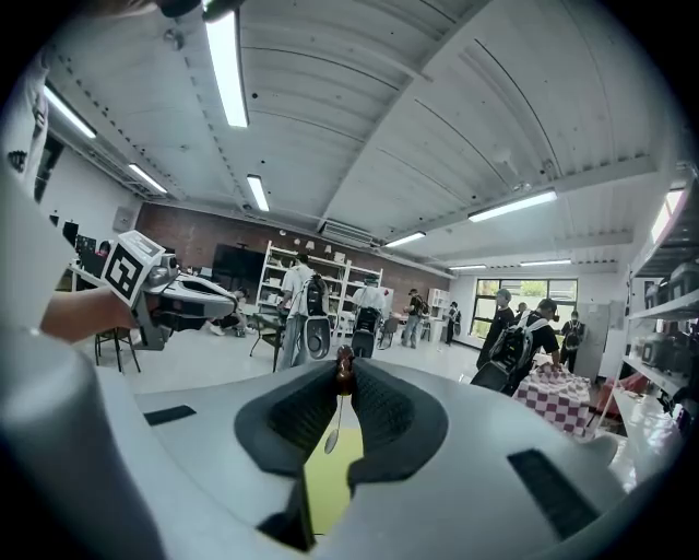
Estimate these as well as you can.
depth of the point at (406, 333)
I need it in feet. No need to be exact.

I'd say 13 feet.

Does the camera see the point at (273, 293) at a greater distance than the point at (328, 266)? Return a boolean.

false

Can you measure the point at (328, 266) to the point at (369, 254) (feet)? No need to be exact.

4 feet

